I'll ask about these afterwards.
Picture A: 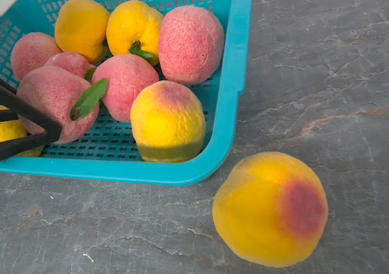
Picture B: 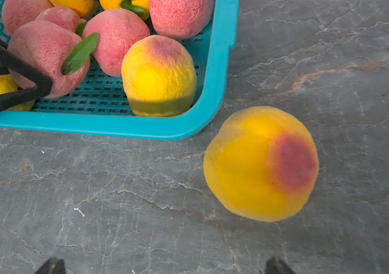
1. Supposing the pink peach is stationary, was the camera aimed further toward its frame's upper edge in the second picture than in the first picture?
No
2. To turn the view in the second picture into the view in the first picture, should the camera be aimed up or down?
Up
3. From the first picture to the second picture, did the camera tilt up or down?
Down
